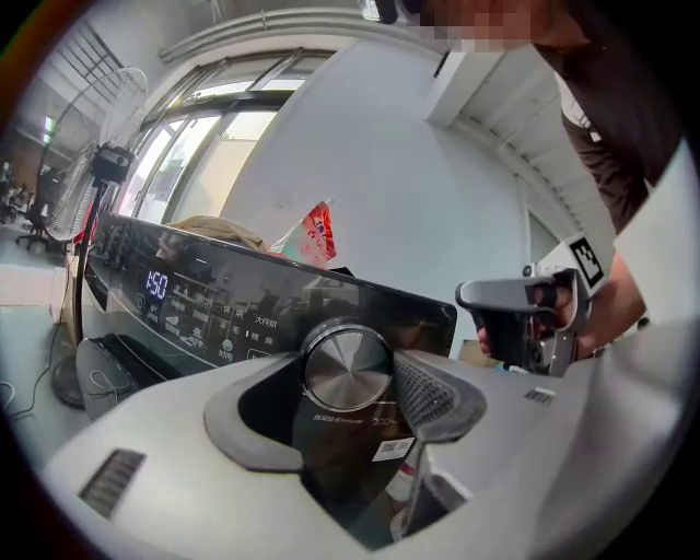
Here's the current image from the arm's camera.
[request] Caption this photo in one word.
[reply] Gripping
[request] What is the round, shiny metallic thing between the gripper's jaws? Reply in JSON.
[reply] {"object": "control knob"}
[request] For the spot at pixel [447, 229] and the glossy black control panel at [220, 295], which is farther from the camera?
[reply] the spot at pixel [447, 229]
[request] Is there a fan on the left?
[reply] Yes, a standing fan.
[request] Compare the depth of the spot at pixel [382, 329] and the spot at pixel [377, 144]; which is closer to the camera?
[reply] the spot at pixel [382, 329]
